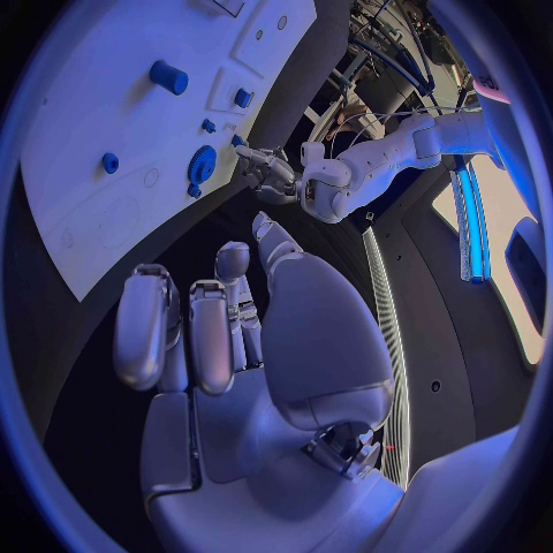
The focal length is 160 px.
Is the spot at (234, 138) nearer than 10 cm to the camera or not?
No
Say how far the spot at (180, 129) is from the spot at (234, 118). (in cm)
12 cm
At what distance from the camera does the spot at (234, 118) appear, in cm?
22 cm
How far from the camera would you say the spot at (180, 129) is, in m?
0.14 m
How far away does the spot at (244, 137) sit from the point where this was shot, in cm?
30 cm
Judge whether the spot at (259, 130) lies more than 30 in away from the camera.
No
